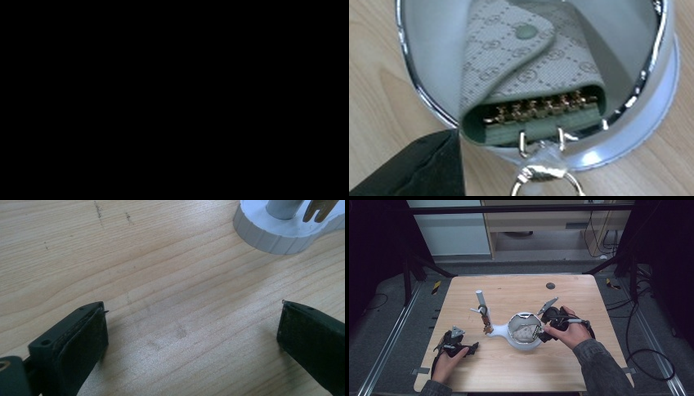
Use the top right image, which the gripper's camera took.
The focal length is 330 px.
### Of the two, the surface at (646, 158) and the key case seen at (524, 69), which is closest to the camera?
The key case seen at (524, 69).

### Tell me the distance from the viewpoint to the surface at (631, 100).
Around 130 millimetres.

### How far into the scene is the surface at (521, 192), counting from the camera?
Around 215 millimetres.

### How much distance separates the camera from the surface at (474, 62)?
Around 152 millimetres.

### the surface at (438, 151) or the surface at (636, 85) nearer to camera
The surface at (438, 151).

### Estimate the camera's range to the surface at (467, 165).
Around 222 millimetres.

